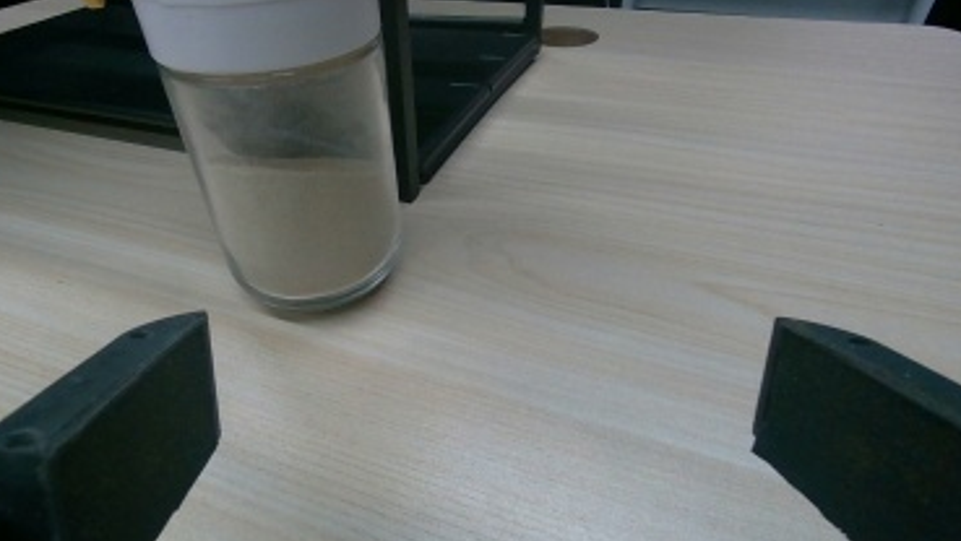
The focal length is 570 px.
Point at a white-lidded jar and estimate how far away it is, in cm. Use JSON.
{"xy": [264, 48], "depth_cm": 14.0}
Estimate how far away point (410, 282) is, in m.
0.21
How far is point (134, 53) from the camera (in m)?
0.40
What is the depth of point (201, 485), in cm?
15.0
